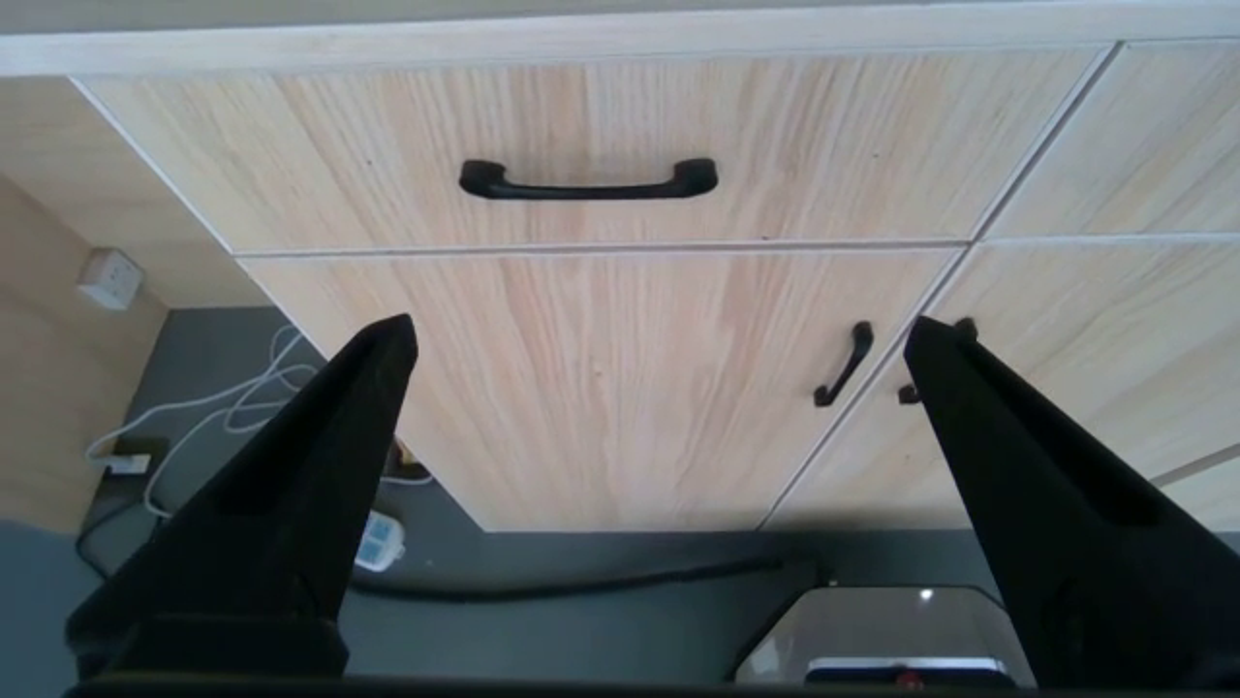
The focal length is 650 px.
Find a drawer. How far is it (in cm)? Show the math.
Pixel: (867, 146)
Endpoints: (162, 170), (1035, 142)
Size in the image = √((1035 - 162)² + (170 - 142)²) = 873 px
Actual size ≈ 43.1 cm
Distance = focal length × actual size / size in the image = 650 × 43.1 / 873 = 32.1 cm
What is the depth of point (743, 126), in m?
0.304
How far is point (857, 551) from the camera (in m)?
1.024
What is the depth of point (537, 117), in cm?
29.7
